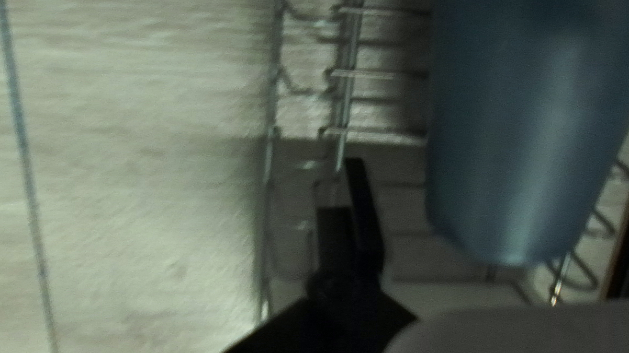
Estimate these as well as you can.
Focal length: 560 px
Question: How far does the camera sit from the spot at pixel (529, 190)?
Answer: 205 mm.

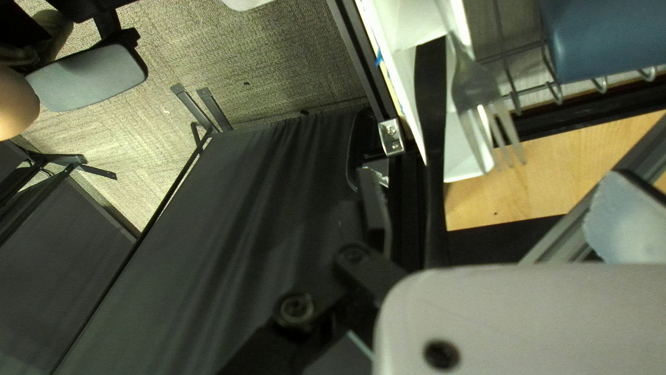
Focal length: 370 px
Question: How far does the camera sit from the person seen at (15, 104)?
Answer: 536 mm.

